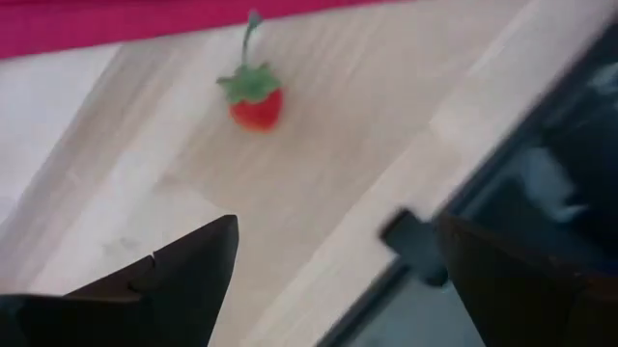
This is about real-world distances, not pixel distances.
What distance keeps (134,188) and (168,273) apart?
0.372 feet

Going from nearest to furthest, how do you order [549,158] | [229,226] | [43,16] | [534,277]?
1. [534,277]
2. [229,226]
3. [43,16]
4. [549,158]

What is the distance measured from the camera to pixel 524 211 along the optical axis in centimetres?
20.1

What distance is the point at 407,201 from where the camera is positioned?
0.186 m

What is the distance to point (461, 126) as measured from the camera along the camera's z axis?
0.178 metres

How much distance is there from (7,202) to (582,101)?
1.037 feet

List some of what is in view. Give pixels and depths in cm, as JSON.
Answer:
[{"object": "strawberry", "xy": [255, 98], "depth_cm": 13.8}]

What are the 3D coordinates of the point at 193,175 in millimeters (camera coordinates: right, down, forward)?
(-62, 0, 163)

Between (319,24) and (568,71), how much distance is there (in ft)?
0.480

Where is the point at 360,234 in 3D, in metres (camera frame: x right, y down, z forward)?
(0.030, 0.035, 0.188)

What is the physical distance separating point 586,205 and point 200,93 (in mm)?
250

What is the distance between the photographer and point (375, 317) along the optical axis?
0.206m

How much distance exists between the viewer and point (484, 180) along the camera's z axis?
0.190 metres

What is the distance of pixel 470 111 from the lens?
0.577 ft

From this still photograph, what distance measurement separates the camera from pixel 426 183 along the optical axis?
0.185 metres

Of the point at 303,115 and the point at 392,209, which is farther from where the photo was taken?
the point at 392,209

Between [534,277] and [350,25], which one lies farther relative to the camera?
[350,25]

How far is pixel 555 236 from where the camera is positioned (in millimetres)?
211
